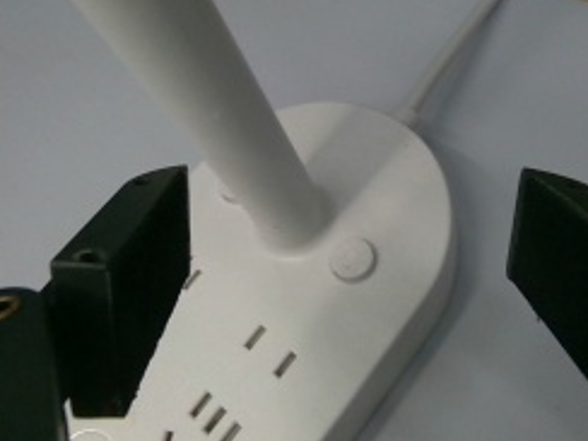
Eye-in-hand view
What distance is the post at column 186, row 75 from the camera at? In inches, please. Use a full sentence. The post at column 186, row 75 lies at roughly 4.1 in from the camera.
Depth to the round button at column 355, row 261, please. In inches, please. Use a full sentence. The photo places the round button at column 355, row 261 at a depth of 6.2 in.
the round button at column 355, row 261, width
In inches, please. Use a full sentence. For the round button at column 355, row 261, the width is 0.5 in.
